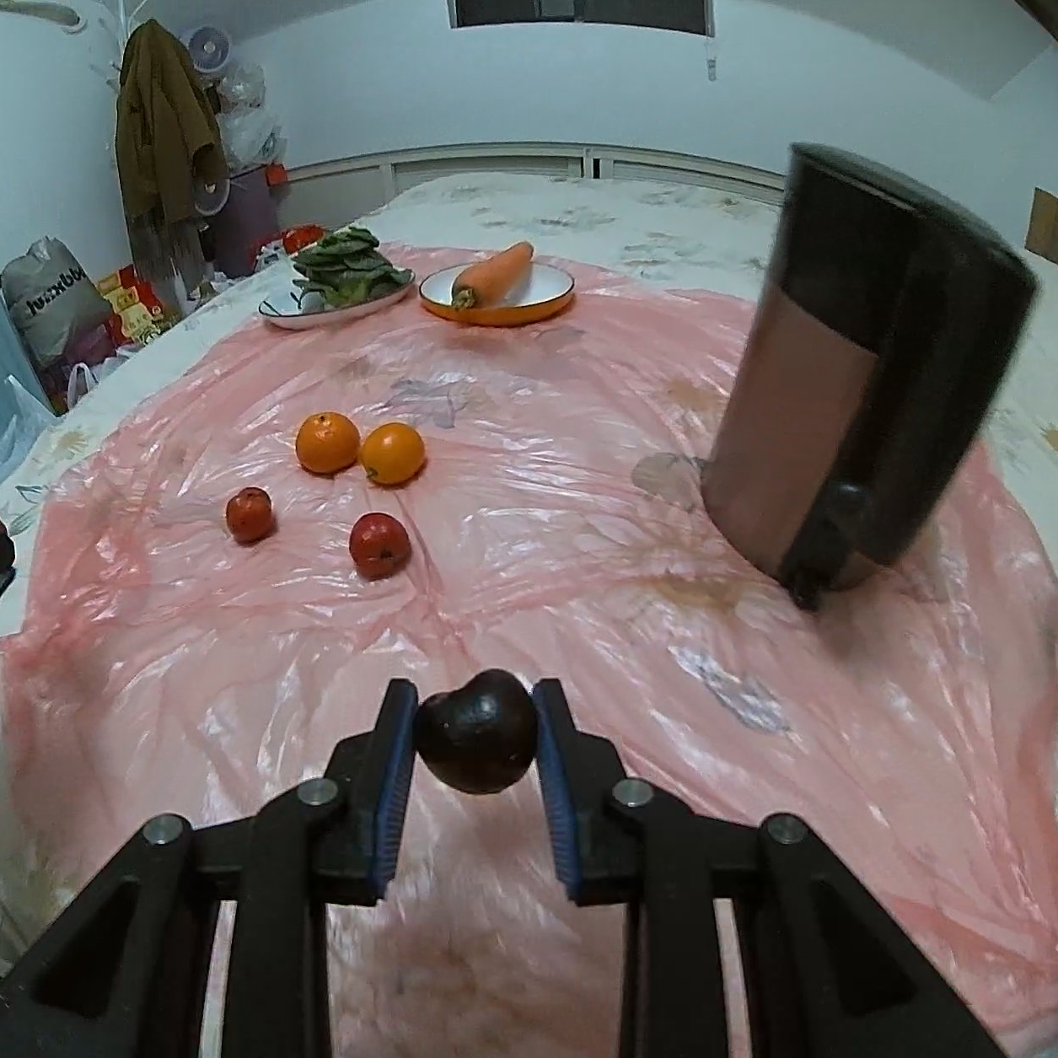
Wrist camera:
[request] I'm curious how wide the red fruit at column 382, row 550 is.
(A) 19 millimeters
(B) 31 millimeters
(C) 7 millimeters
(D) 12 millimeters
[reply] (B) 31 millimeters
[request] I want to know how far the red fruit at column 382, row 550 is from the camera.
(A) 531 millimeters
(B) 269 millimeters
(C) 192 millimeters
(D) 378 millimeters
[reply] (B) 269 millimeters
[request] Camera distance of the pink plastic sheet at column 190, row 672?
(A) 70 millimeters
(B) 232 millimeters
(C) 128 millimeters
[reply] (B) 232 millimeters
